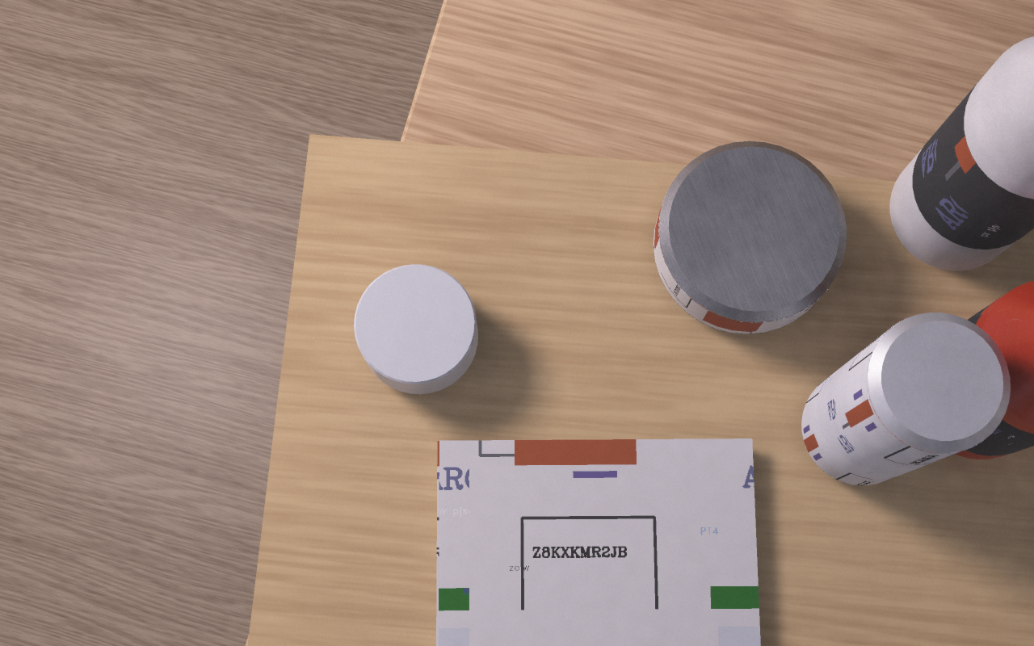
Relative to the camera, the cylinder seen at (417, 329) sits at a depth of 630 mm.
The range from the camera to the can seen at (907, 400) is 518 mm.
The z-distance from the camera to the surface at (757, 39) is 692 mm.
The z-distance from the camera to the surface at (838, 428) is 580 mm.
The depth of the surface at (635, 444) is 640 mm.
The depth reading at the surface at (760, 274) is 630 mm.
